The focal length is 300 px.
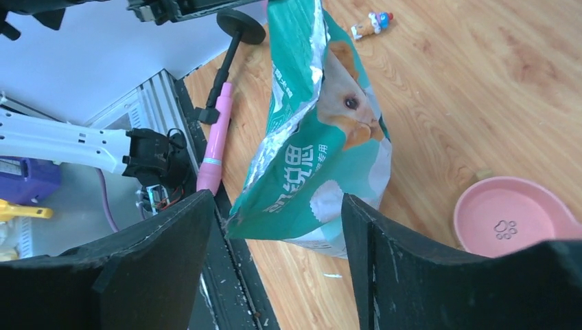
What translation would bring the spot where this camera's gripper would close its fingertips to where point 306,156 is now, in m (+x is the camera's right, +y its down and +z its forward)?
(0.018, -0.023, 0.051)

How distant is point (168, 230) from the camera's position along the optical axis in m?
0.095

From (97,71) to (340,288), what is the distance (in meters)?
0.704

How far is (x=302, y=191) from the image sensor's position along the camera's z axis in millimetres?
206

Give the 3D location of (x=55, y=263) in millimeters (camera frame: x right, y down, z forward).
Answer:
(-43, 18, 54)

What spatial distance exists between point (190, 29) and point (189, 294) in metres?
0.718

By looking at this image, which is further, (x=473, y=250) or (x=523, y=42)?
(x=523, y=42)

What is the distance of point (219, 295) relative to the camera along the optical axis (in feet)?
1.670

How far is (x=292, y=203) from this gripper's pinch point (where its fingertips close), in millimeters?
57

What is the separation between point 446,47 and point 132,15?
630mm

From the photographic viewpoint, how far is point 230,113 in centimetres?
63.7

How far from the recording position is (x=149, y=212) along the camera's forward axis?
61.8 cm

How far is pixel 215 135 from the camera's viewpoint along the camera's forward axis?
1.904 feet

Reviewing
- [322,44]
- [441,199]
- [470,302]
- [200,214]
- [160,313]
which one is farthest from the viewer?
[441,199]

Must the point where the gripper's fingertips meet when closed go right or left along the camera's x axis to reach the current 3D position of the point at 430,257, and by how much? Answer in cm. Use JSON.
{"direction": "right", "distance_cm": 3.8}

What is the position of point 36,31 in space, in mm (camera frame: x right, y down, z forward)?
(-487, -254, 565)

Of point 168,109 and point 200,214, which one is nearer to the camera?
point 200,214

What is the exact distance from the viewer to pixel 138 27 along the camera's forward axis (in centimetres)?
64.3

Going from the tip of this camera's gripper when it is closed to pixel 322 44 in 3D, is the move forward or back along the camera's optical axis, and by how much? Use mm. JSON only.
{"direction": "forward", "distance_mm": 41}

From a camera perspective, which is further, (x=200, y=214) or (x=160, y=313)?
(x=200, y=214)

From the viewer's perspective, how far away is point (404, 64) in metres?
0.542

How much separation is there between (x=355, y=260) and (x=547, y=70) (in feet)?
1.791

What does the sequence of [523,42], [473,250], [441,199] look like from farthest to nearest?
[523,42] → [441,199] → [473,250]

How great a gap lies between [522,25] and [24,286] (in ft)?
2.223

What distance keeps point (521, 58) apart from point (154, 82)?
0.779m

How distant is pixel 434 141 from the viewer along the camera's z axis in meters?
0.479

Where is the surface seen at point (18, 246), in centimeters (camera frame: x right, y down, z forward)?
(-66.4, 20.4, 71.7)
